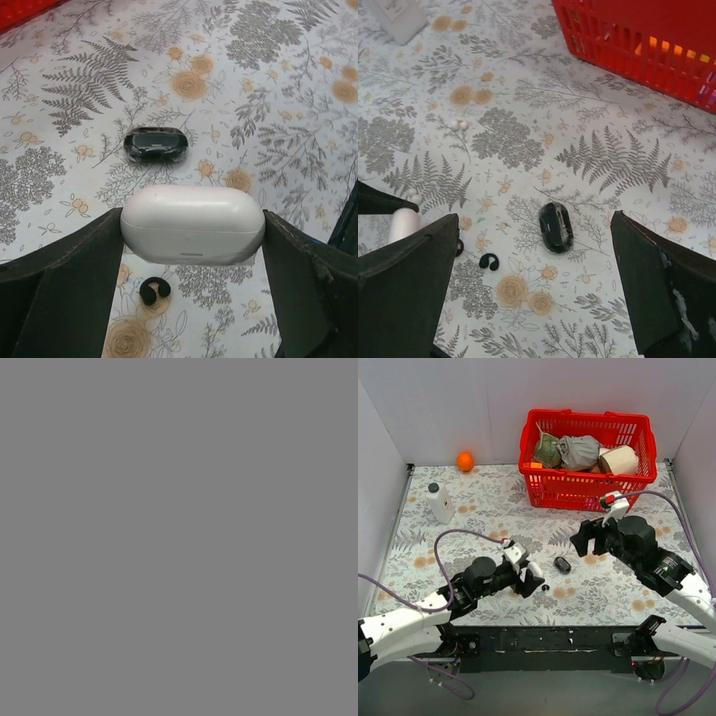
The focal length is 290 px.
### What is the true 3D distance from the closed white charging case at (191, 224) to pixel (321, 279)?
5.8 cm

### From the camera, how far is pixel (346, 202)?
32.2 cm

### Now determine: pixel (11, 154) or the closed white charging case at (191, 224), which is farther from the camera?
pixel (11, 154)

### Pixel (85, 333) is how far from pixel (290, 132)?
32.6 cm

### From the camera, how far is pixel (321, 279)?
7.8 cm

